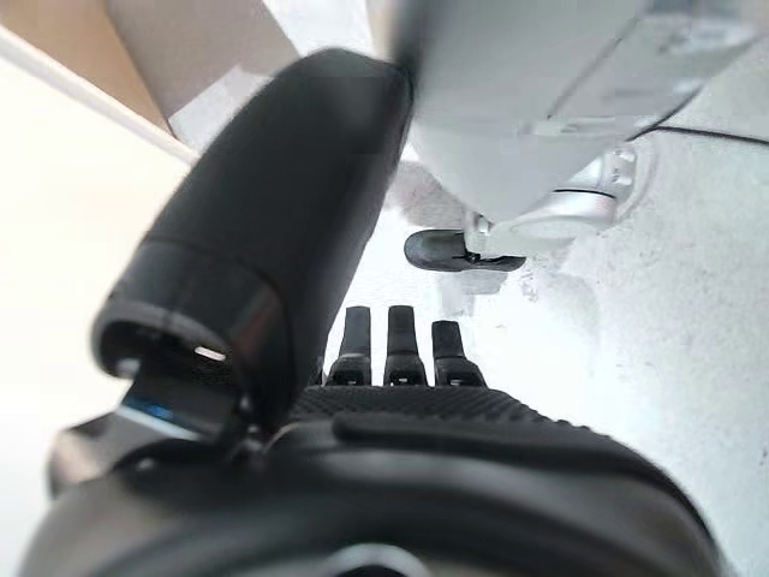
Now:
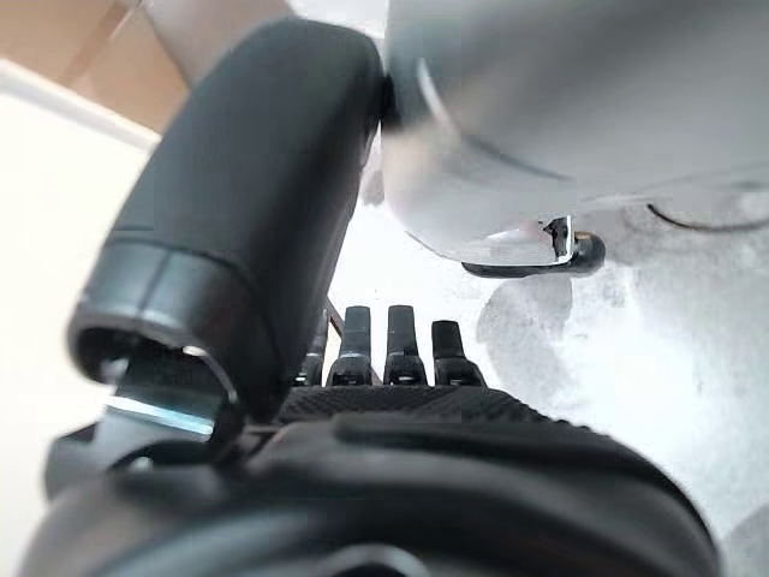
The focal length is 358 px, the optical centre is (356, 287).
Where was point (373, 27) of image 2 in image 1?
[348, 24]
